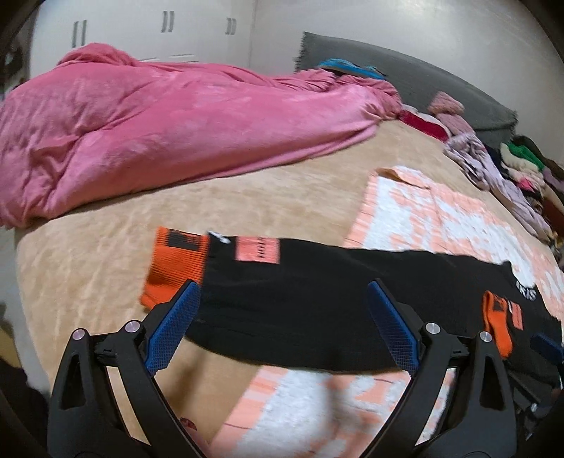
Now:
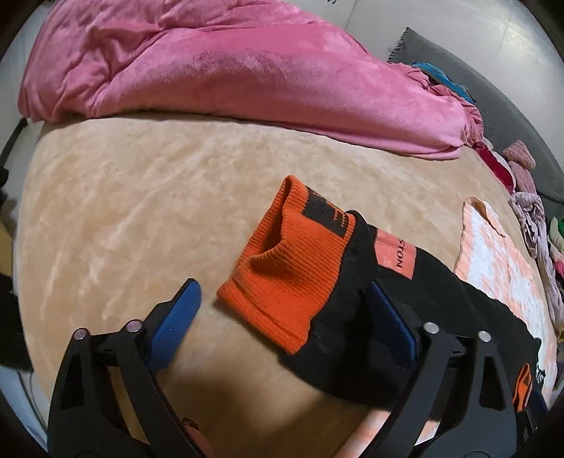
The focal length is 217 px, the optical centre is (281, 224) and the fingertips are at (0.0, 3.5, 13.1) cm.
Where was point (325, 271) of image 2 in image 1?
[189, 274]
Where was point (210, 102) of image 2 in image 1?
[126, 184]
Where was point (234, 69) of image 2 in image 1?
[131, 157]
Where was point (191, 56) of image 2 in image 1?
[101, 157]
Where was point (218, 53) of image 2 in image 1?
[117, 149]
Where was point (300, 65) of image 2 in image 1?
[174, 133]
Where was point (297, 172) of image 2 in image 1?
[189, 216]
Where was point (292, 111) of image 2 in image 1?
[184, 170]
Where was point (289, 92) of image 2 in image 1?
[174, 157]
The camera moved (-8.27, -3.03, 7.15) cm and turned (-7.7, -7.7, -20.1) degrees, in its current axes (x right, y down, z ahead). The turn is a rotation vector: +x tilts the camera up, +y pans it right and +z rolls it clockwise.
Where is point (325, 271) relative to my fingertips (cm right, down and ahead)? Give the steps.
Same point in image 1: (189, 274)
Lens distortion: too large to triangulate
Depth ≈ 10.7 cm
Right of the camera = (x - centre x) × depth / focal length = (325 - 281) × 10.7 / 217 = 2.2 cm
Down from the camera = (y - centre y) × depth / focal length = (271 - 224) × 10.7 / 217 = 2.3 cm
From the fingertips = (right, down, depth) - fingertips = (2.2, 2.3, 10.7) - (0.0, 3.5, 13.1) = (2.2, -1.2, -2.4) cm
Between the fingers? maybe
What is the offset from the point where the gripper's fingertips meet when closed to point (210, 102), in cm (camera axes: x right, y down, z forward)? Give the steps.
Same point in image 1: (126, 184)
Lens distortion: too large to triangulate
Depth ≈ 21.3 cm
Right of the camera ≈ -8.3 cm
Down from the camera ≈ -14.1 cm
From the fingertips = (right, down, depth) - fingertips = (-8.3, -14.1, 21.3) - (0.0, 3.5, 13.1) = (-8.3, -17.6, 8.2) cm
Between the fingers? no
